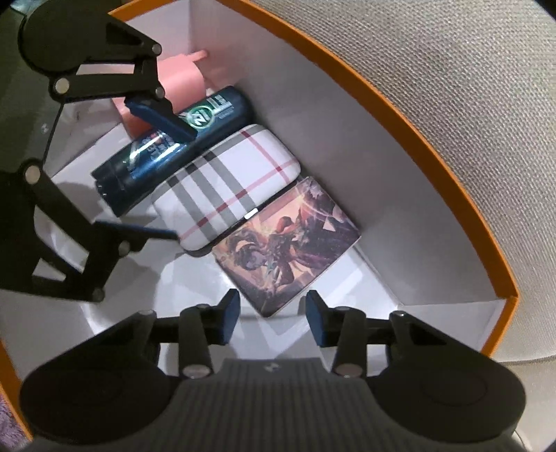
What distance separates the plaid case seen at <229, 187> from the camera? 17 centimetres.
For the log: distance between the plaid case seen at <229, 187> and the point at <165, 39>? Roughly 14 centimetres.
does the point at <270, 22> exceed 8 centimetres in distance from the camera yes
